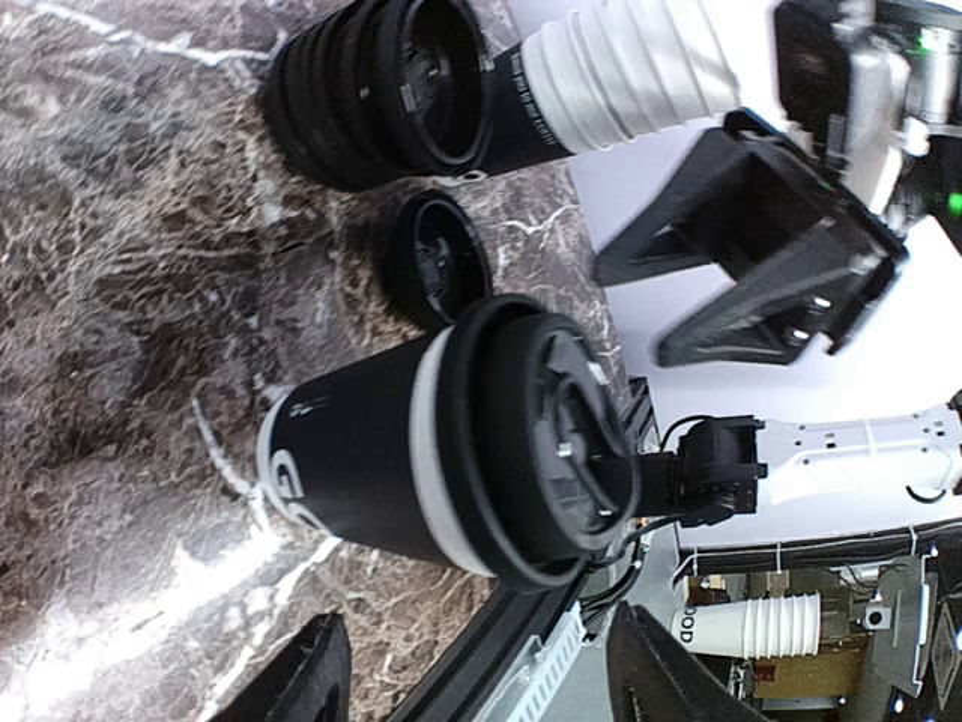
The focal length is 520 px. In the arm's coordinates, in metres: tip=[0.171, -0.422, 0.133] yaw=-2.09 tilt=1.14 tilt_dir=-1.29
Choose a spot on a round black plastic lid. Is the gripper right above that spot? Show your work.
Round black plastic lid: at (436, 244)
Going straight down, the gripper lands at: (197, 572)
Error right in the image ≈ 0.130 m
Error up in the image ≈ 0.184 m
Image right, in the arm's axes = (cos(yaw), sin(yaw)) = (cos(-2.09), sin(-2.09)) = (-0.496, -0.868)
Image up, in the arm's axes = (-sin(yaw), cos(yaw)) = (0.868, -0.496)
Move = error right × image right + error up × image up = 0.130 × (-0.496, -0.868) + 0.184 × (0.868, -0.496) = (0.095, -0.204) m
New position = tip + move = (0.171, -0.422) + (0.095, -0.204) = (0.266, -0.626) m
Distance to move = √(0.095² + (-0.204)²) = 0.225 m
Lined up (within 0.02 m)? 0.225 ≥ 0.02, so no
